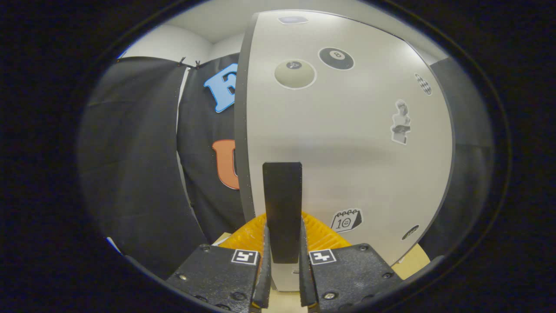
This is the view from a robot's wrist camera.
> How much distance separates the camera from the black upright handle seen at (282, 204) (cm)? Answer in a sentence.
From the viewpoint of this photo, the black upright handle seen at (282, 204) is 11.5 centimetres away.
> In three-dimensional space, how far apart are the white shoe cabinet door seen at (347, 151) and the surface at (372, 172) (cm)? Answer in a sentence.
The distance from the white shoe cabinet door seen at (347, 151) to the surface at (372, 172) is 4.3 centimetres.
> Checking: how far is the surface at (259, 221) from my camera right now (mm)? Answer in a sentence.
The surface at (259, 221) appears at a camera distance of 122 millimetres.
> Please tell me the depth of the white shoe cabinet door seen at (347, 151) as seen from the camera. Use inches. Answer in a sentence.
The camera is separated from the white shoe cabinet door seen at (347, 151) by 5.5 inches.
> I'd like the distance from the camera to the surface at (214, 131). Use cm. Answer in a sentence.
The surface at (214, 131) sits 73.1 centimetres from the camera.
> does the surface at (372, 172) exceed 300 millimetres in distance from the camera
no
